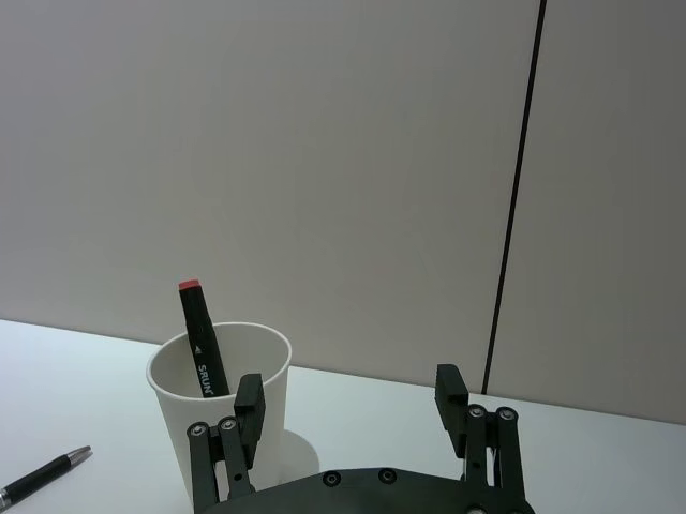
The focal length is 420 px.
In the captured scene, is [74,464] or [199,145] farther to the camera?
[199,145]

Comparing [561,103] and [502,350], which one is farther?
[502,350]

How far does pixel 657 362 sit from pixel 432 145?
261 millimetres

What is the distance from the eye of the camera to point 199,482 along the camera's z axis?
0.393 feet

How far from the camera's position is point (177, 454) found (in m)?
0.258

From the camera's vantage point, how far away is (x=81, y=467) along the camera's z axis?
1.066 ft

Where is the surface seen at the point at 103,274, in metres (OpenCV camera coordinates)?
(-0.263, 0.019, 0.466)

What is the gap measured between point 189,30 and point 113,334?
0.345 m

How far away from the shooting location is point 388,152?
34.5 cm

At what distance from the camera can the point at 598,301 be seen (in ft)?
1.125

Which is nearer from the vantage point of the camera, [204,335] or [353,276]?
[204,335]

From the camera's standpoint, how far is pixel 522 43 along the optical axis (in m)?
0.294

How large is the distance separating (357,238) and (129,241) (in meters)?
0.246

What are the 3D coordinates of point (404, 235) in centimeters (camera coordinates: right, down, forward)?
(5.6, -1.9, 36.7)

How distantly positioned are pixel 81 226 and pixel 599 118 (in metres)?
0.490

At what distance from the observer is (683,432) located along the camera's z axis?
1.135 ft

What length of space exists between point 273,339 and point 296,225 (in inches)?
5.20

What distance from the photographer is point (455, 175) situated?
0.338 m

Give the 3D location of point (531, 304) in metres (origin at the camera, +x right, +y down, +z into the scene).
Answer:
(0.163, 0.040, 0.359)

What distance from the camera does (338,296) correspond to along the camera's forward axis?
0.406 meters

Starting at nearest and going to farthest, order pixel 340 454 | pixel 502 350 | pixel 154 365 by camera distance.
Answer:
pixel 154 365 < pixel 340 454 < pixel 502 350

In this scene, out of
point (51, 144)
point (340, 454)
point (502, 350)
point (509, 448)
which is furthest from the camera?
point (51, 144)

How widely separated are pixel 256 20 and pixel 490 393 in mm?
386
